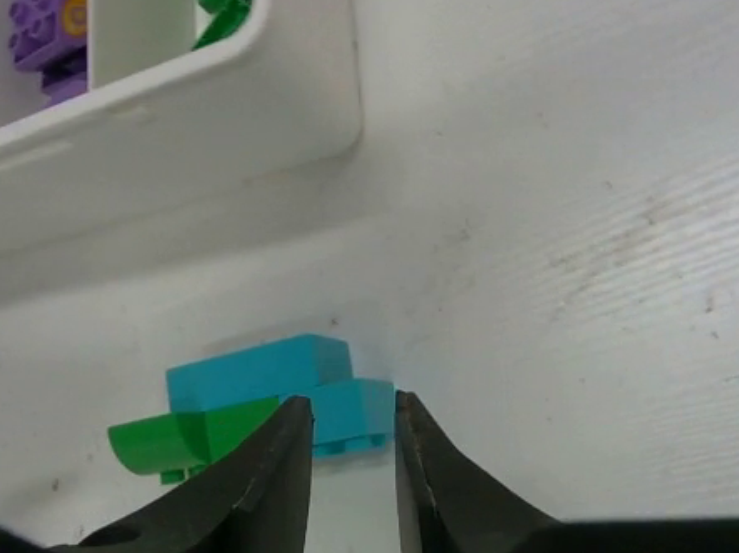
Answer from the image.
Am I right that pixel (466, 47) is closer to the camera than pixel (703, 45), or not?
[A] Yes
[B] No

B

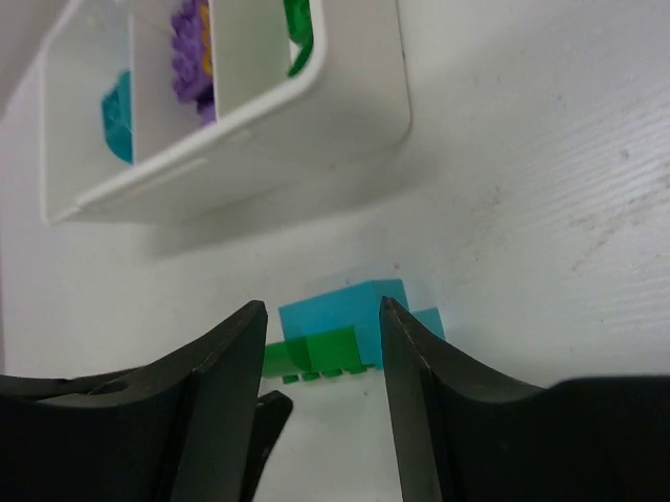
Am I right that pixel (202, 17) is closer to the camera than pixel (498, 222), or not?
[A] No
[B] Yes

A

